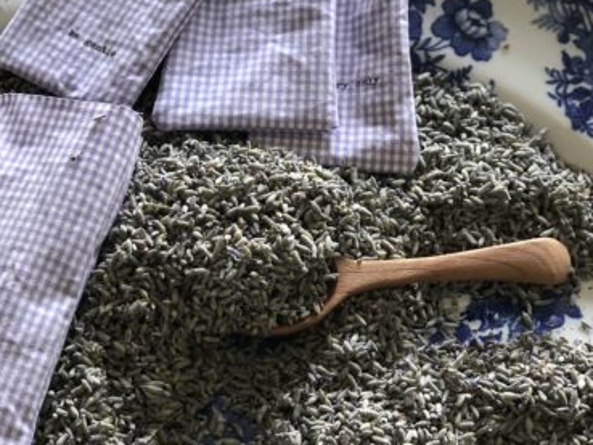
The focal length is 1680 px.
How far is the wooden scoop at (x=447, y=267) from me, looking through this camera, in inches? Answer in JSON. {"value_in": 23.1}
